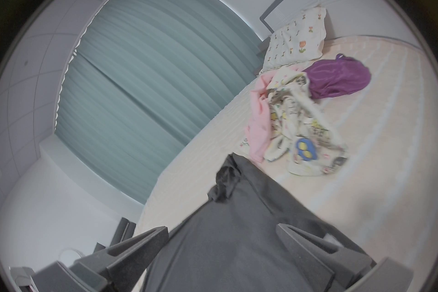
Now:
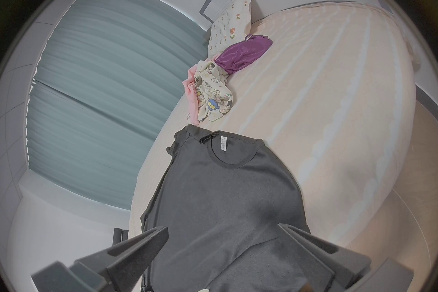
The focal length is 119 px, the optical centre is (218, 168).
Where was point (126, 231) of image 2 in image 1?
[133, 224]
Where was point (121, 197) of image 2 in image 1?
[137, 190]
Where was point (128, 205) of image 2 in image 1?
[143, 199]
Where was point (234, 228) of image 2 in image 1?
out of view
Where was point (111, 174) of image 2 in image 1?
[133, 165]
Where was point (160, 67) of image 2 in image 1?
[207, 69]
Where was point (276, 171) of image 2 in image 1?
out of view
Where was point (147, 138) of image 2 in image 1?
[179, 140]
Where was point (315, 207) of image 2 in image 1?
out of view
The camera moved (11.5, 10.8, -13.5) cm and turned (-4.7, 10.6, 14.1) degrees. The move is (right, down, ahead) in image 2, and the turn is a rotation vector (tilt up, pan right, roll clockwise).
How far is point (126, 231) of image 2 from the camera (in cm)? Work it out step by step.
In image 1: (133, 224)
Lens distortion: too large to triangulate
Depth by eye ~ 177.7 cm
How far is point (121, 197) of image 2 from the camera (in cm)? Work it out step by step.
In image 1: (137, 190)
Lens distortion: too large to triangulate
Depth by eye ~ 190.2 cm
